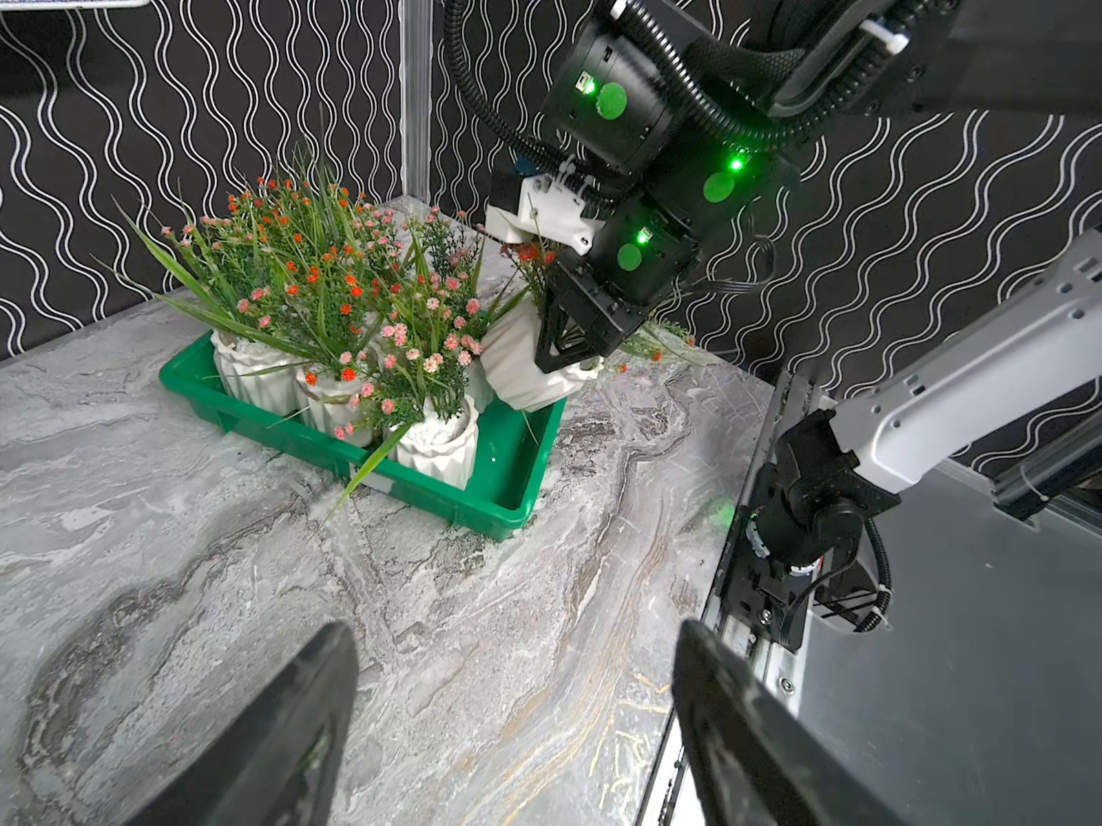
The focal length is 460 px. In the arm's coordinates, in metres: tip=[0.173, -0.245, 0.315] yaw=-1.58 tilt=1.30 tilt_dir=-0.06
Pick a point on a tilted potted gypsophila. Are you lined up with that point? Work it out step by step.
Tilted potted gypsophila: pixel (511, 363)
Spot straight below the gripper: below the image
Gap right in the image ≈ 0.019 m
Gap up in the image ≈ 0.259 m
Image right, in the arm's axes = (cos(yaw), sin(yaw)) = (cos(-1.58), sin(-1.58)) = (-0.009, -1.000)
Image up, in the arm's axes = (-sin(yaw), cos(yaw)) = (1.000, -0.009)
Move = gap right · image right + gap up · image up = 0.019 · (-0.009, -1.000) + 0.259 · (1.000, -0.009) = (0.259, -0.021) m
Target = tip + move = (0.173, -0.245) + (0.259, -0.021) = (0.432, -0.266) m
Length of the move = √(0.259² + (-0.021)²) = 0.260 m
Lined up (within 0.02 m)? 0.260 ≥ 0.02, so no
